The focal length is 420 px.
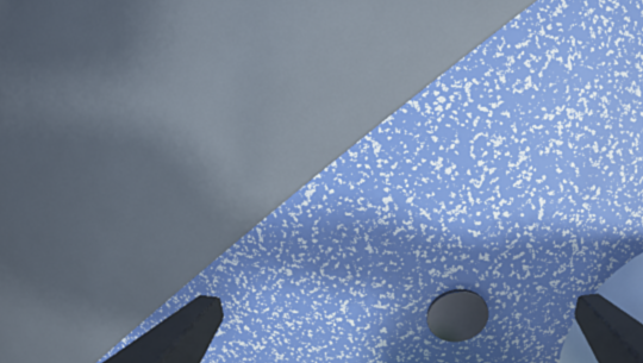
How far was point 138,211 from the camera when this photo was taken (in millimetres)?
137

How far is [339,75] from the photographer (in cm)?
11.2

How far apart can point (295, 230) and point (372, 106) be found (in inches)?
1.71

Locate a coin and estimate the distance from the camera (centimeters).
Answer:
(457, 315), 12.3 centimeters

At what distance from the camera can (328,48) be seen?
0.111 meters

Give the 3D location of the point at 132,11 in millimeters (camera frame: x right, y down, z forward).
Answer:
(-63, -53, 119)

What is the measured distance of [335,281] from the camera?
0.129m

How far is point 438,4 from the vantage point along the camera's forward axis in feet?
0.334

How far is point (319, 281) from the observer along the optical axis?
130 millimetres

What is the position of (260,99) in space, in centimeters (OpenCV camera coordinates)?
(-1.8, -2.3, 11.8)

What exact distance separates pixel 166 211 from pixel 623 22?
0.506ft

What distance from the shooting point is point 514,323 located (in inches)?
4.80

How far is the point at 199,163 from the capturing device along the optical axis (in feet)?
0.418
